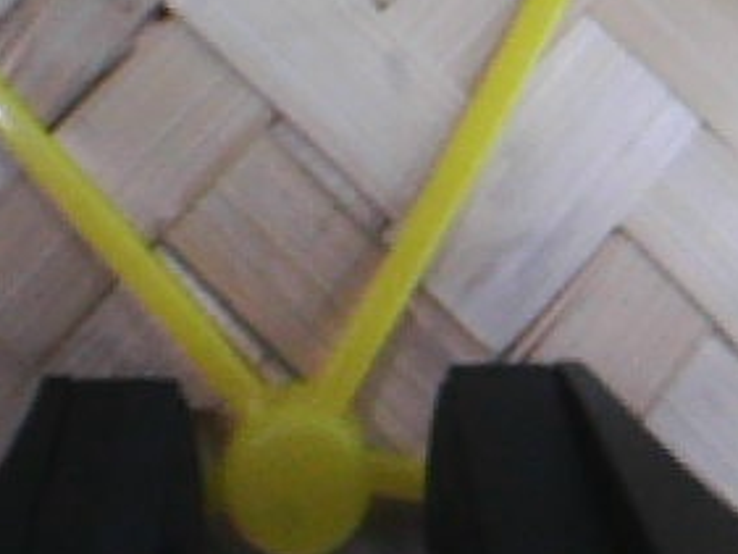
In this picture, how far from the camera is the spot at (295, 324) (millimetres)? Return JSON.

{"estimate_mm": 130}

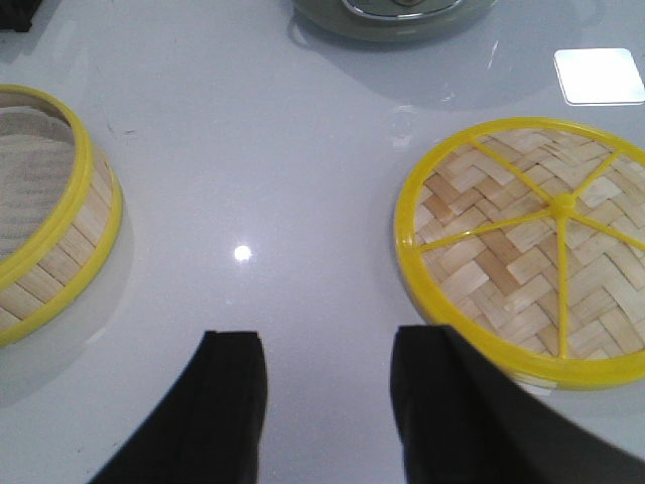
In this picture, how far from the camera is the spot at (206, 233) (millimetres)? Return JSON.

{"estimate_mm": 406}

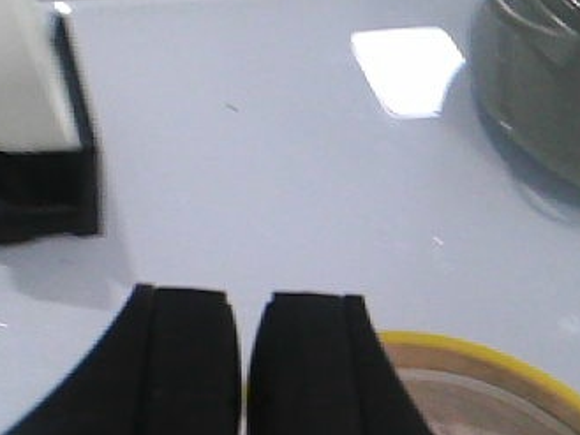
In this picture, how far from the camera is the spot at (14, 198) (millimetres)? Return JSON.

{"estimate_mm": 514}

